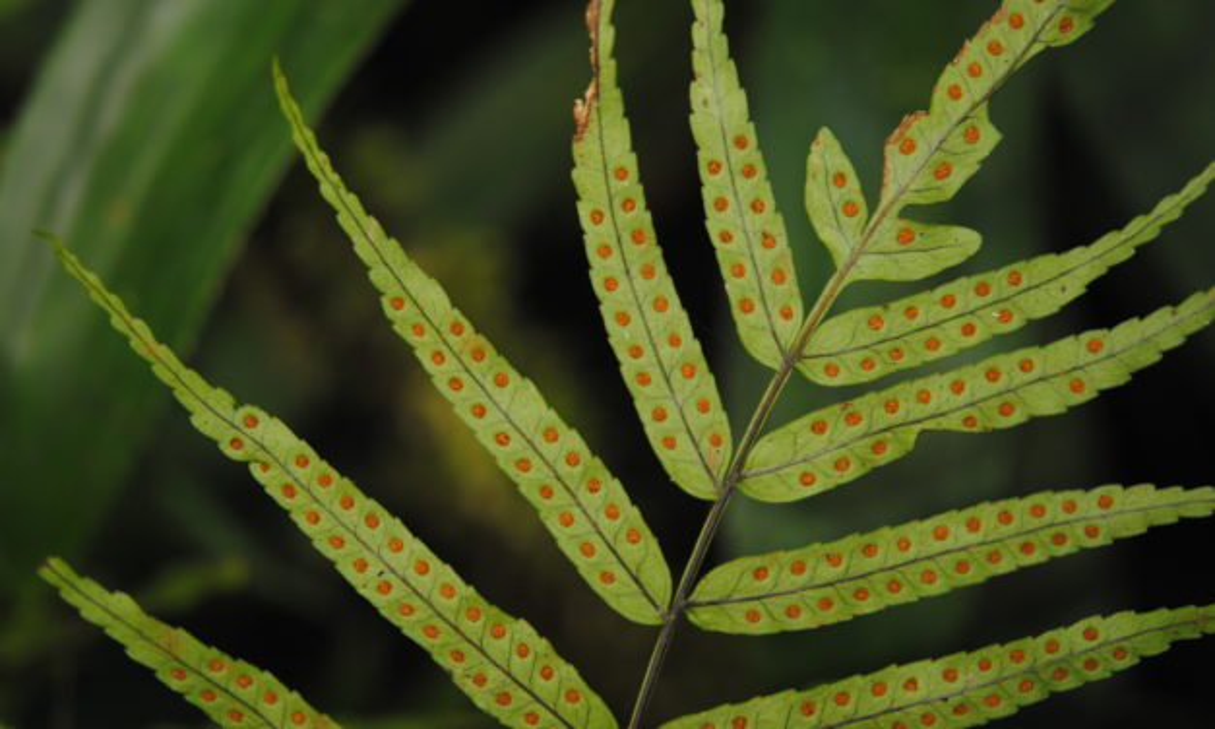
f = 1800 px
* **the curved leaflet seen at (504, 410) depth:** 0.269 metres
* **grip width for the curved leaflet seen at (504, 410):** 0.011 metres
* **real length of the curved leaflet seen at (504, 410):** 0.100 metres
